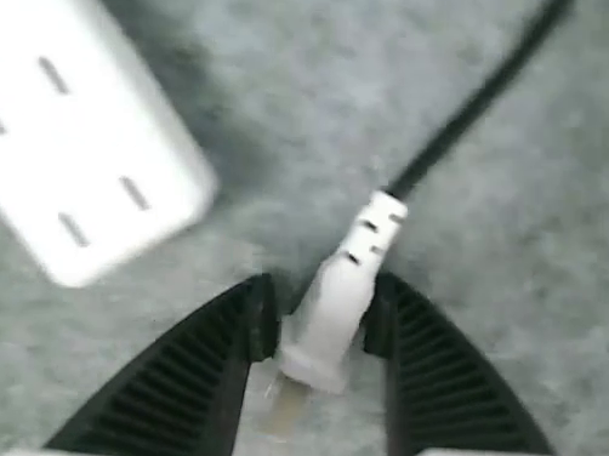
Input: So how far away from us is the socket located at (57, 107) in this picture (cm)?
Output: Roughly 9.4 cm.
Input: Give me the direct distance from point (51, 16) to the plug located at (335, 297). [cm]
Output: Roughly 7.4 cm.
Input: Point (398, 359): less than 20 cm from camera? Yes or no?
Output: Yes.
